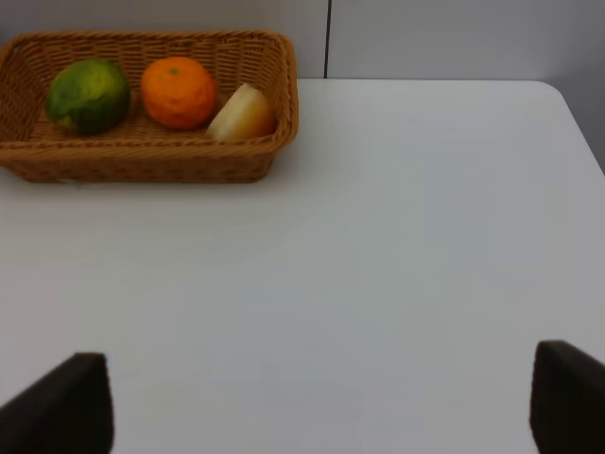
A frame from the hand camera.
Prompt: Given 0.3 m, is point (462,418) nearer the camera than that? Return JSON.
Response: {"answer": false}

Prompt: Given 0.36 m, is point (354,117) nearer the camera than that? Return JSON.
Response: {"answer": false}

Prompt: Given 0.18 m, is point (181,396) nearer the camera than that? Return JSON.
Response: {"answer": false}

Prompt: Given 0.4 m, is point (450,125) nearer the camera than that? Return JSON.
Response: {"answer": false}

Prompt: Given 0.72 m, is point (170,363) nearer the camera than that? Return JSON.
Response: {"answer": true}

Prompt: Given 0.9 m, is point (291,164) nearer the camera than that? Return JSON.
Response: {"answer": true}

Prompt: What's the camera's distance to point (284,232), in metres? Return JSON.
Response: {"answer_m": 0.508}

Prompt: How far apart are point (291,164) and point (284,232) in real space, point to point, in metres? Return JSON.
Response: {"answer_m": 0.094}

